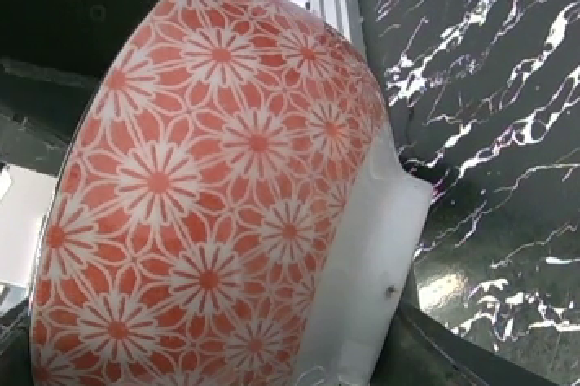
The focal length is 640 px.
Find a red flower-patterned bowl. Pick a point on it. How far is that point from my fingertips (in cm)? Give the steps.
Where the fingertips would meet: at (217, 295), depth ≈ 14.9 cm
Red flower-patterned bowl: at (230, 233), depth ≈ 10.6 cm
Ahead = object depth − fingertip depth = 10.6 − 14.9 = -4.3 cm
Right of the fingertips ≈ 0.3 cm
Down from the fingertips ≈ -1.6 cm
Straight-line distance = √(ahead² + right² + down²) = √((-4.3)² + 0.3² + (-1.6)²) = 4.6 cm
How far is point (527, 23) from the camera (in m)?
0.499
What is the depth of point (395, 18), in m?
0.672
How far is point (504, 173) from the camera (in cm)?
47.6
